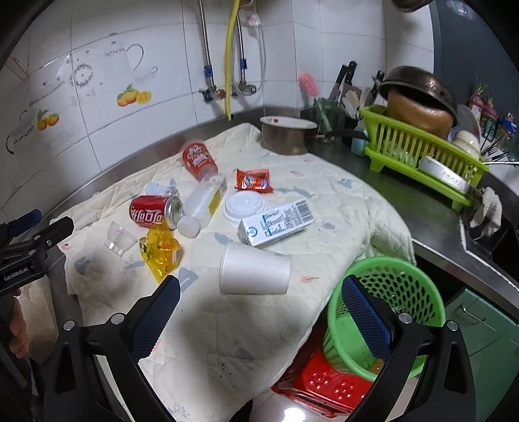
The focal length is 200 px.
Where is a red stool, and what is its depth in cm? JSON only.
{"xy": [324, 386], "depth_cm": 36.8}
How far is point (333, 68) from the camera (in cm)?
61.9
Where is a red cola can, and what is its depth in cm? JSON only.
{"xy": [156, 211], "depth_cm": 33.7}
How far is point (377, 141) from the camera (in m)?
0.47
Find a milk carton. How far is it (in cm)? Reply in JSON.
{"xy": [275, 223], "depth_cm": 28.3}
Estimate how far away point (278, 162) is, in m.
0.55
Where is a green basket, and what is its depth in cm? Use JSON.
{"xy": [414, 289], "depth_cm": 33.6}
